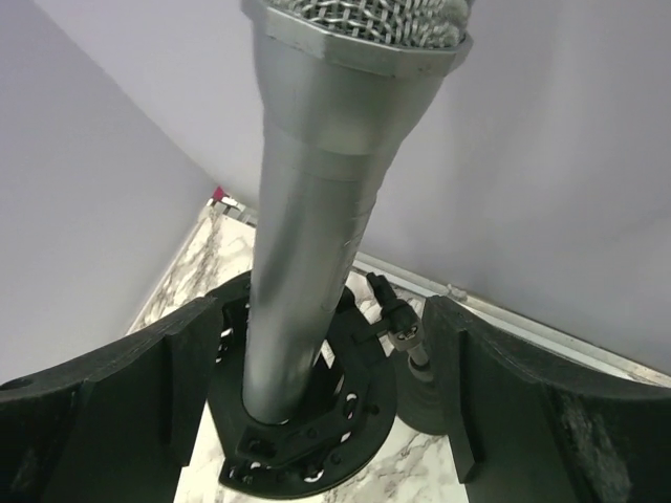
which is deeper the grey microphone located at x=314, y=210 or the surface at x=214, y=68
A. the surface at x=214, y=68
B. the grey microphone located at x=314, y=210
A.
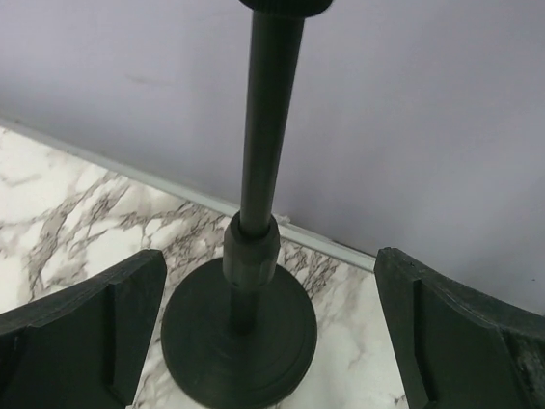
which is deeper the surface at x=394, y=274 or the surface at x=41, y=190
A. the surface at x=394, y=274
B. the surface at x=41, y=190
B.
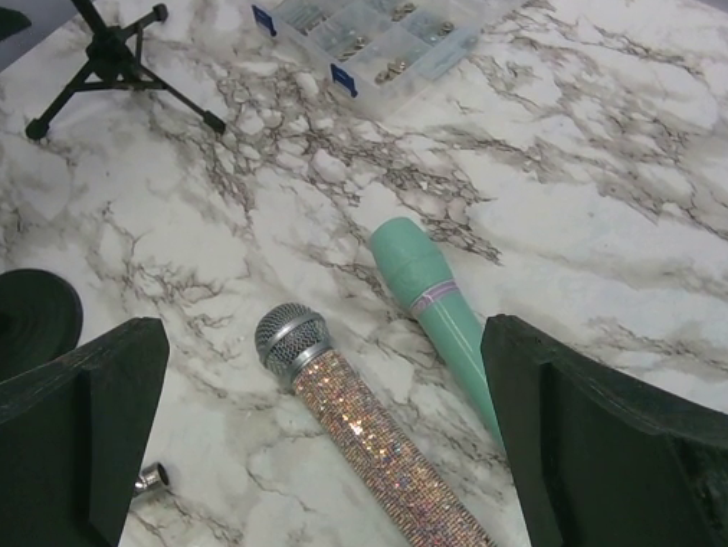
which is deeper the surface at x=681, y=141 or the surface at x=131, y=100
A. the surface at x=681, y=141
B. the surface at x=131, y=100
B.
